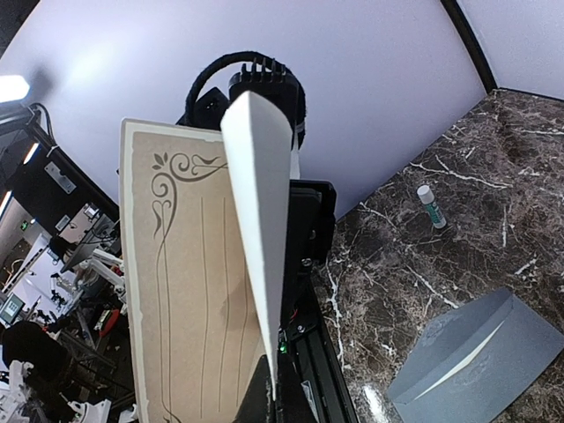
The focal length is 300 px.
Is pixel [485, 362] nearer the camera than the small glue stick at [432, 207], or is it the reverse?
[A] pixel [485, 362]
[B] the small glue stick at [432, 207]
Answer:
[A]
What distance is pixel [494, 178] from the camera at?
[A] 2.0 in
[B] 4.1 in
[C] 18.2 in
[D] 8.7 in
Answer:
[C]
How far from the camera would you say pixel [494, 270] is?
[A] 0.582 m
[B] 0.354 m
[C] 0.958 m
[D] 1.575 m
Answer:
[B]
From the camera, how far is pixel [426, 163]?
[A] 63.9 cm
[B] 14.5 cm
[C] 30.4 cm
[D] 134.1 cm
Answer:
[A]
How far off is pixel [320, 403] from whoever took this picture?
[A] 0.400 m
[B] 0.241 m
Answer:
[A]
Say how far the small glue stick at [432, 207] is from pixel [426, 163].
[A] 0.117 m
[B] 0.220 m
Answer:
[B]
